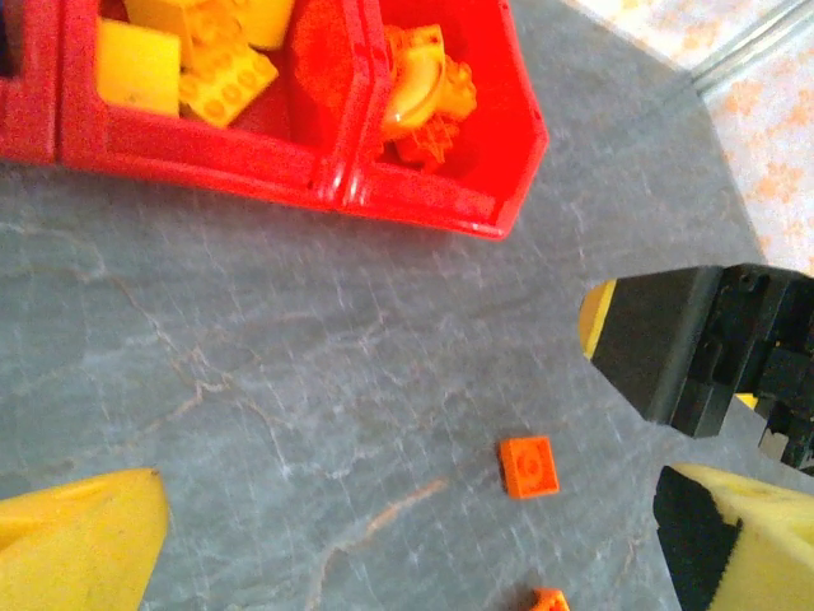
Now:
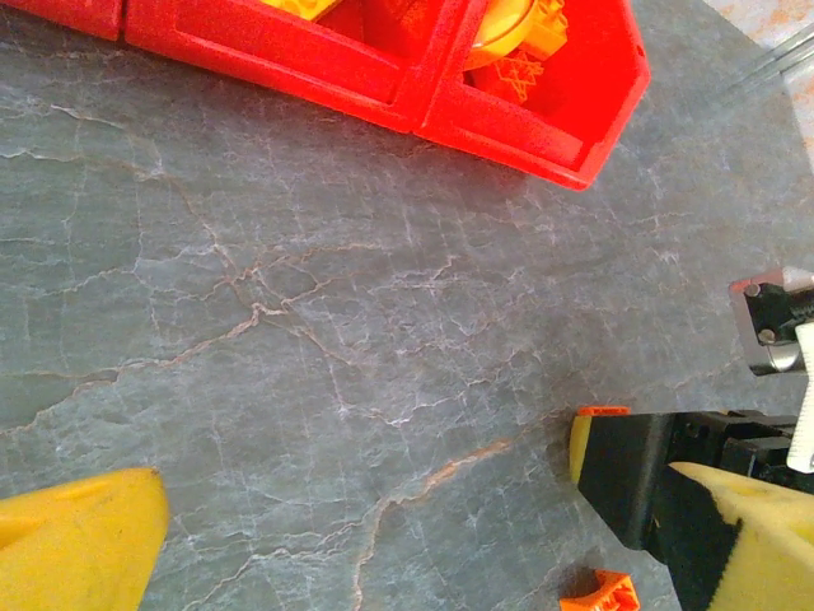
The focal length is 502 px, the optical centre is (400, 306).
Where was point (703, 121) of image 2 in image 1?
[624, 150]
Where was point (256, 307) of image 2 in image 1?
[199, 385]
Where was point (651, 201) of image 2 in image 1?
[575, 234]
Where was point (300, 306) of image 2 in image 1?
[241, 379]
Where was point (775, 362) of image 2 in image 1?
moved
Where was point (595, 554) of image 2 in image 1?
[534, 573]
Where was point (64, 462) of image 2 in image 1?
hidden
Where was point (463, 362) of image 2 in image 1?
[398, 410]
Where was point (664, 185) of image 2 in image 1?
[587, 217]
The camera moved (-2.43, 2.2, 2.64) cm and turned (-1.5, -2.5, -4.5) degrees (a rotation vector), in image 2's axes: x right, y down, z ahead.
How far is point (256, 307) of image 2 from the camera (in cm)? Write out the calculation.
Match in image 1: (199, 385)
Lens distortion: small
Corrected for the turn = (199, 385) rotated by (1.5, 2.5, 4.5) degrees = (220, 356)
Parallax in y = 356 - 307 = 49 px
Pixels from centre = 356 - 306 = 50 px
Depth = (focal length * move down - pixels from centre * move ahead) / parallax = (502 * 2.2 - 50 * 2.64) / 49 = (1104.4 - 132) / 49 = 972.4 / 49 = 19.8 cm
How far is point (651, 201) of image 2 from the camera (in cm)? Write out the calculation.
Match in image 1: (575, 234)
Lens distortion: small
Corrected for the turn = (575, 234) rotated by (1.5, 2.5, 4.5) degrees = (606, 234)
Parallax in x = 606 - 651 = -45 px
Pixels from centre = 606 - 400 = 206 px
Depth = (focal length * move right - pixels from centre * move ahead) / parallax = (502 * (-2.43) - 206 * 2.64) / (-45) = (-1219.86 - 543.84) / (-45) = -1763.7 / (-45) = 39.2 cm
